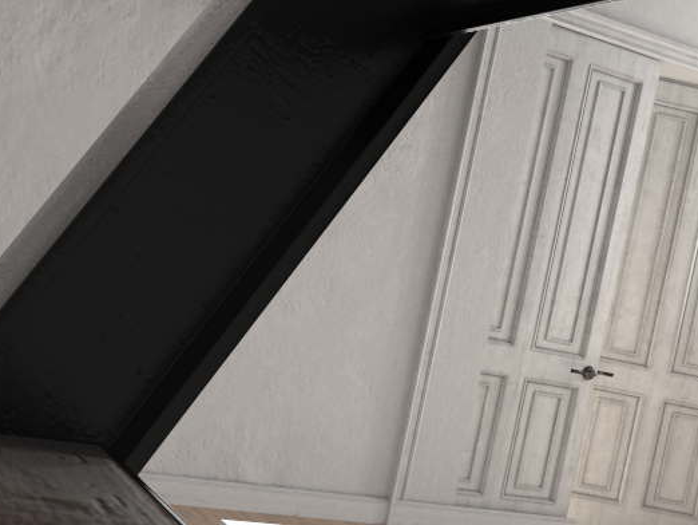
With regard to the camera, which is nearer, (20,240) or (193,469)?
(20,240)

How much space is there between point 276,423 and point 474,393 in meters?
1.15

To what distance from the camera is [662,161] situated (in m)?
7.24

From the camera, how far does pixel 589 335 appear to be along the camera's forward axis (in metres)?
6.75

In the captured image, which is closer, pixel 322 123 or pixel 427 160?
pixel 322 123

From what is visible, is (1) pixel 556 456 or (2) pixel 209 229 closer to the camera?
(2) pixel 209 229

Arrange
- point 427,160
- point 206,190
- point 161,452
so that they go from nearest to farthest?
1. point 206,190
2. point 161,452
3. point 427,160

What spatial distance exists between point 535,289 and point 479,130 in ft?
3.13

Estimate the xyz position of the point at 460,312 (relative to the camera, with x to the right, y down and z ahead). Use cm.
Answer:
(60, 27, 637)

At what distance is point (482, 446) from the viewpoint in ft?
21.4

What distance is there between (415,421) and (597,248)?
148cm

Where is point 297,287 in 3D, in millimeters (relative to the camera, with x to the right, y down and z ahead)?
(-257, 126, 5985)

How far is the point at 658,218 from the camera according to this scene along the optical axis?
7.24 m

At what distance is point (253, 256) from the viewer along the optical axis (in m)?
0.49

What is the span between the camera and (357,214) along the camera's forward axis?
6089mm

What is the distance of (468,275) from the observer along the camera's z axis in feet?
20.9

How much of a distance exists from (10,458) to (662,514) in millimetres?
7254

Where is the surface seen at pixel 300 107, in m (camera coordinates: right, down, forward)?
(-0.02, -0.06, 0.49)

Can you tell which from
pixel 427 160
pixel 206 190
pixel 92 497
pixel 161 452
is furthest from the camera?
pixel 427 160

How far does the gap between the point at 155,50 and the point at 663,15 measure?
294 cm

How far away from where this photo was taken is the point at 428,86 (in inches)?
19.3

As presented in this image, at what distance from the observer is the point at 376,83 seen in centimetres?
51

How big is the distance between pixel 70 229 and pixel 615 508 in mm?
7154
